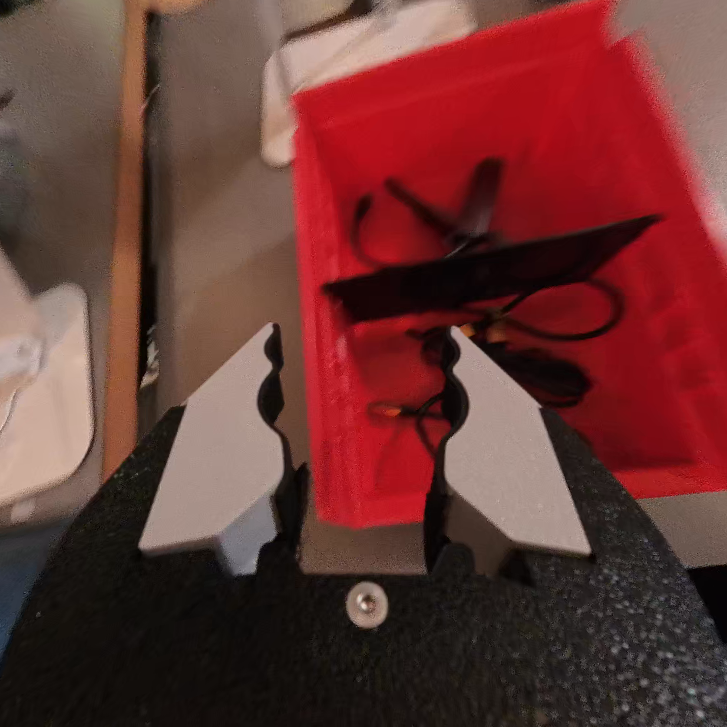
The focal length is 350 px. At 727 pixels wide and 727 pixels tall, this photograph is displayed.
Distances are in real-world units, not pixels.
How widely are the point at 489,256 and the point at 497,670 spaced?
0.669ft

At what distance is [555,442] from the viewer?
8.1 cm

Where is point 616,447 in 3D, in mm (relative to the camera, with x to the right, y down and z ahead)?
(174, 58, 241)

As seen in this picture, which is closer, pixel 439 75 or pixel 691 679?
pixel 691 679

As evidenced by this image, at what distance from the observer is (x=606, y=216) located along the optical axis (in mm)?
238

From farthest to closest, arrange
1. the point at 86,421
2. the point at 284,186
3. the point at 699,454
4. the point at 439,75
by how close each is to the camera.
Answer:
the point at 284,186 → the point at 86,421 → the point at 439,75 → the point at 699,454

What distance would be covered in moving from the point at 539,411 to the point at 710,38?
445 millimetres

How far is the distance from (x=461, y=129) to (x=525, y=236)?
10.1 cm

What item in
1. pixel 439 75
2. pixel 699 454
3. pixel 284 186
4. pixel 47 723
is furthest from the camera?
pixel 284 186

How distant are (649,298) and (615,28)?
303mm

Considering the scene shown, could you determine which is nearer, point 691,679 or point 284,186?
point 691,679

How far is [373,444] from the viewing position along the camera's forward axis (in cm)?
27.5

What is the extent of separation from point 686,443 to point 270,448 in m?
0.23

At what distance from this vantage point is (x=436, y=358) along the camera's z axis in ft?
0.90

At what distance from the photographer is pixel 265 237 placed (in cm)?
35.1

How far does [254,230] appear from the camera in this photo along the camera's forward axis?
0.36m

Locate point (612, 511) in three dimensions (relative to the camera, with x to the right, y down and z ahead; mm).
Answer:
(47, 28, 67)

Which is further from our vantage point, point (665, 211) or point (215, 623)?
point (665, 211)

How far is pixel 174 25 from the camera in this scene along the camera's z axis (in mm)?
465

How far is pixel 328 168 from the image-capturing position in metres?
0.30

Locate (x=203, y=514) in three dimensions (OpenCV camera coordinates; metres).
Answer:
(-0.030, 0.028, 0.065)

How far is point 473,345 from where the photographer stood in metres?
0.12

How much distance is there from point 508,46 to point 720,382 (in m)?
0.24
